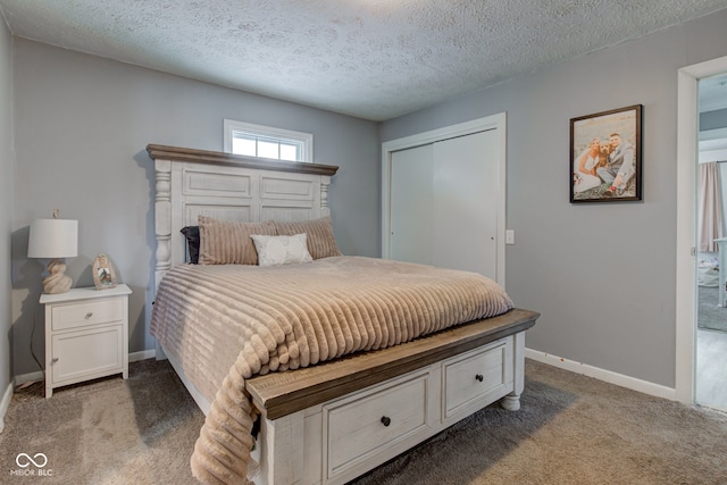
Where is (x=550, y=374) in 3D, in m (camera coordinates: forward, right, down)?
(2.59, 1.35, 0.95)

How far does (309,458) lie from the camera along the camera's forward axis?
1215 mm

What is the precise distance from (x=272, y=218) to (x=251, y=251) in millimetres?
672

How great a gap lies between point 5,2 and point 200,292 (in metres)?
1.98

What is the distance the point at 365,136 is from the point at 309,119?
0.76 meters

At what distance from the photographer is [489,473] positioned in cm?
151

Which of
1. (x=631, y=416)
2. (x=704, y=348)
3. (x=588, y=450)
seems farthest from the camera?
(x=704, y=348)

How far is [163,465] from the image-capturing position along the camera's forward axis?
1.53 m

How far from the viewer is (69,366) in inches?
87.0

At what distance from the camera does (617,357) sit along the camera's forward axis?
245 cm

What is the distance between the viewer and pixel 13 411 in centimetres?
197

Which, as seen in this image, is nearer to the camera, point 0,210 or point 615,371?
point 0,210

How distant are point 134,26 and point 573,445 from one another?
3.39 metres

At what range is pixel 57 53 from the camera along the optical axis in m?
2.50

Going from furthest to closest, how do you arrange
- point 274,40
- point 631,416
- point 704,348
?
1. point 704,348
2. point 274,40
3. point 631,416

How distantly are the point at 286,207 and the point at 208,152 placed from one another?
85cm

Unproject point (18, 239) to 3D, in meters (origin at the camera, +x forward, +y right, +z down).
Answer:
(2.37, -2.28, -0.02)

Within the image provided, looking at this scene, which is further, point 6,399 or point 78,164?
point 78,164

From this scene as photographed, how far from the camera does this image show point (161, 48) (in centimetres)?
249

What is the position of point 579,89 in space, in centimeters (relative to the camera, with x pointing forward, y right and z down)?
(262, 158, -112)

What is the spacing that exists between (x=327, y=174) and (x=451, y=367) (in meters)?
2.54

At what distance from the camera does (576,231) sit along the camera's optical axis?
266 cm

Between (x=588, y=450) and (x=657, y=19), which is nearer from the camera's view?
(x=588, y=450)
